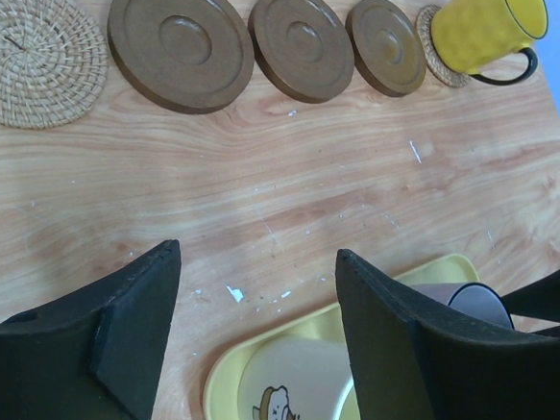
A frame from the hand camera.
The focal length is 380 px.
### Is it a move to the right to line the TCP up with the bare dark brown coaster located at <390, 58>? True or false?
True.

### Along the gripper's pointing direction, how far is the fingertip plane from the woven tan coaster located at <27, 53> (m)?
0.130 m or so.

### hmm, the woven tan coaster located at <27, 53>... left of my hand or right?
The answer is left.

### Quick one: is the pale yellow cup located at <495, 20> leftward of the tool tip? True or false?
False.

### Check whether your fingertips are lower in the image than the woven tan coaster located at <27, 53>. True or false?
True.

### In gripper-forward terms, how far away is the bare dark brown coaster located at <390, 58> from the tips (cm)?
Approximately 29.3 cm.

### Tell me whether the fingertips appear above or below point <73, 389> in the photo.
In the photo, the fingertips are above point <73, 389>.

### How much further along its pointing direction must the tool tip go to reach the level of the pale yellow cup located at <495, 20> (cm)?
Close to 31.3 cm.

